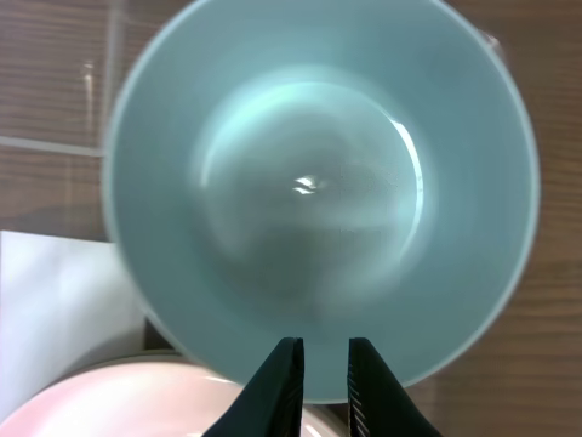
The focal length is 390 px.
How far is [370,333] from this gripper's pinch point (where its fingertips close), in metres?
0.054

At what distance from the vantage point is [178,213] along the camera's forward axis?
149 mm

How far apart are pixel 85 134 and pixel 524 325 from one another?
222 mm

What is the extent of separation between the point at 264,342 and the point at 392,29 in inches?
4.45

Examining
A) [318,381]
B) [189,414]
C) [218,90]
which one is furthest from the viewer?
[189,414]

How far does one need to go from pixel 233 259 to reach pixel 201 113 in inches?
2.35

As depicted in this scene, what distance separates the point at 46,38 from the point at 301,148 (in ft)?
0.413

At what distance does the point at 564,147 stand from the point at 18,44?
0.251 m

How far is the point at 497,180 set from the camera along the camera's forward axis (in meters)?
0.125

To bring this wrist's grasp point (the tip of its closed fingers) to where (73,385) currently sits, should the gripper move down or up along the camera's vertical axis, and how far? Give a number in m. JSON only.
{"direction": "down", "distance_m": 0.029}

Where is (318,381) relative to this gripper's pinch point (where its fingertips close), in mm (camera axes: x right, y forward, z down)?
(2, 28, 17)

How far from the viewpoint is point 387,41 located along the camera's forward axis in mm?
128

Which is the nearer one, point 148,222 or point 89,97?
point 148,222

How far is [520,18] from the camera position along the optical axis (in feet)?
0.543

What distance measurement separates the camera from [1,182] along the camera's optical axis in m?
0.193

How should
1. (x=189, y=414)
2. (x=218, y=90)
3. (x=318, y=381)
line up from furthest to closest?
(x=189, y=414)
(x=218, y=90)
(x=318, y=381)

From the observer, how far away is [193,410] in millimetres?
164

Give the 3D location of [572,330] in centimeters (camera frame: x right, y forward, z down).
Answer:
(13.3, 17.5, 5.3)

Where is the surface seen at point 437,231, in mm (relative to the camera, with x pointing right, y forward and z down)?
(58, 152, 5)

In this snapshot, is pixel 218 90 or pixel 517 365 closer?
pixel 218 90

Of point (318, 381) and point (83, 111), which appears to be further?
point (83, 111)

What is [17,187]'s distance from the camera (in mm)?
192

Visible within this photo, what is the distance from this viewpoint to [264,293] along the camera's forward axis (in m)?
0.165

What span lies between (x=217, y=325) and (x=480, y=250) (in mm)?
92

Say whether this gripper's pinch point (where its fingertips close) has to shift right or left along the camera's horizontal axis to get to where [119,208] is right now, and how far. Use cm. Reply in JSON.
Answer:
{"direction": "left", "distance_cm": 5.8}

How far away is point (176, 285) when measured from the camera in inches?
5.28

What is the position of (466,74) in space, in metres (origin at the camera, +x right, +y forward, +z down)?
(0.055, 0.119, -0.045)
